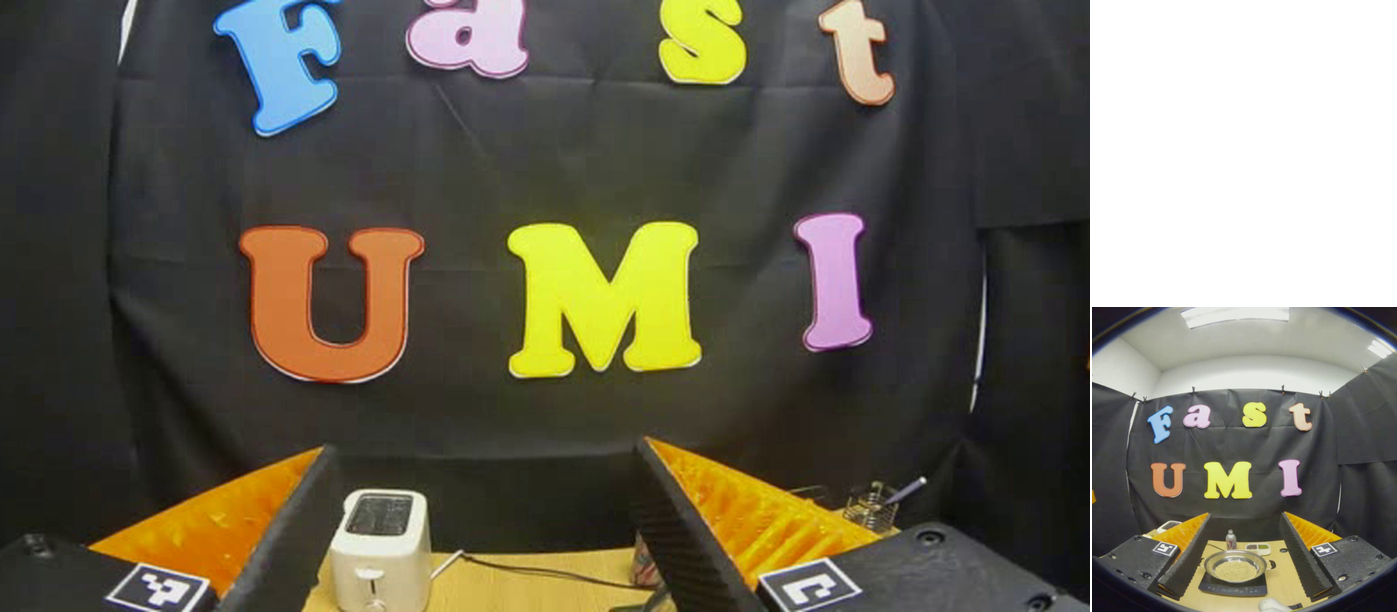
how far away is the spot at pixel <319, 106> from the camera in this shot 870 millimeters.
What's the z-distance of the toaster at pixel <382, 552> from the camera? 635 millimeters.
hey which is further back, the spot at pixel <7, 217> or the spot at pixel <240, 456> The spot at pixel <240, 456>.
what is distance of the spot at pixel <428, 243> to the camera 925 millimeters.
Estimate the camera's range to the spot at pixel <539, 37>. 916 millimeters.
Need depth of the spot at pixel <127, 316> from the camera. 814 millimeters.
